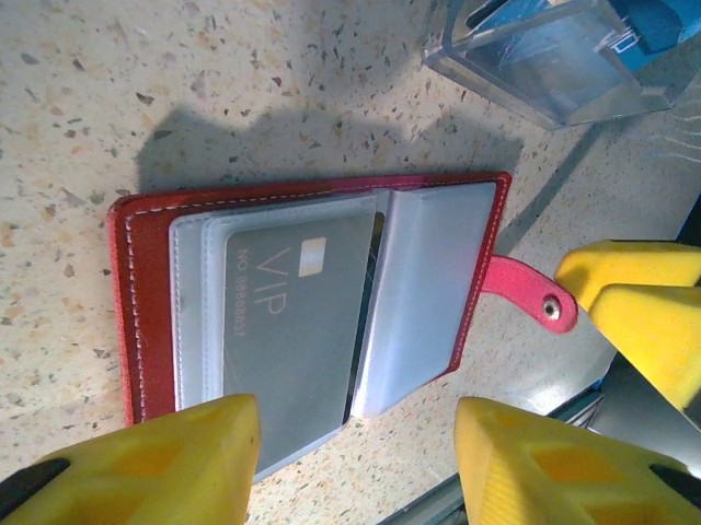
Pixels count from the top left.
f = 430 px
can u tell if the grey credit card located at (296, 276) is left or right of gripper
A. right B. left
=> B
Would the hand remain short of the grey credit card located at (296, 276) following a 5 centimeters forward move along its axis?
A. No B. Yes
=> A
